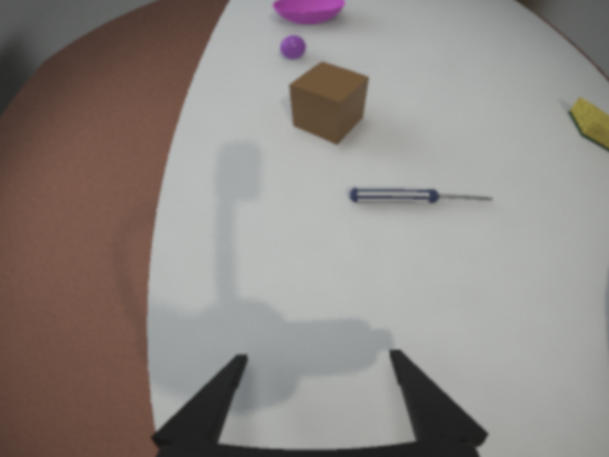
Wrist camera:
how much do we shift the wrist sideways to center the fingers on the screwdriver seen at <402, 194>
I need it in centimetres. That's 6 cm right.
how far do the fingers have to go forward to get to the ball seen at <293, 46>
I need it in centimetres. Close to 19 cm.
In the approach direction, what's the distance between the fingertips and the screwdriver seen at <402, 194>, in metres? Around 0.07 m forward.
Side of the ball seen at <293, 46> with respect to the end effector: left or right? It's left for the ball seen at <293, 46>.
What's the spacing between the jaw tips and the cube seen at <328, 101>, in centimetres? Close to 18 cm.
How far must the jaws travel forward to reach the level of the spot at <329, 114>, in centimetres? About 10 cm.
